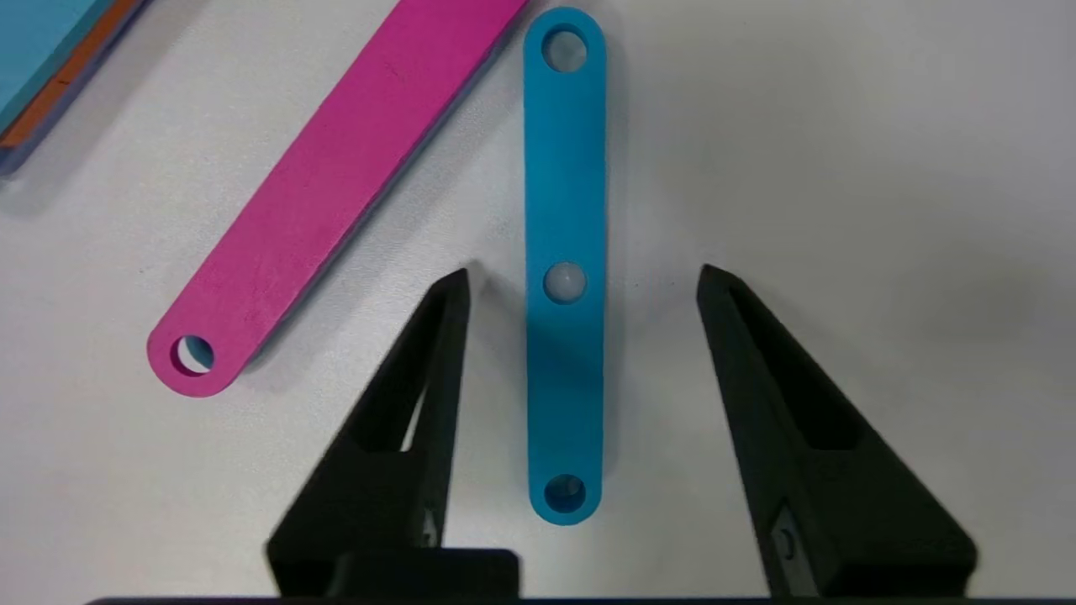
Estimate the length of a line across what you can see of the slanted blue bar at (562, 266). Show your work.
Actual size ≈ 1.8 cm
Endpoints: (525, 266), (606, 266)
Size in pixels = 606 - 525 = 81 px
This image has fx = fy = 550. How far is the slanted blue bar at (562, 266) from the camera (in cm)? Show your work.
Depth = focal length × actual size / size in pixels = 550 × 1.8 / 81 = 12.2 cm
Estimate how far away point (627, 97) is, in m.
0.127
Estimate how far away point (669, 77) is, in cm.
12.6
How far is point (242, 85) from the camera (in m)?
0.124
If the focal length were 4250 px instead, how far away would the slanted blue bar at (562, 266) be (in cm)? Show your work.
Depth = focal length × actual size / size in pixels = 4250 × 1.8 / 81 = 94.4 cm
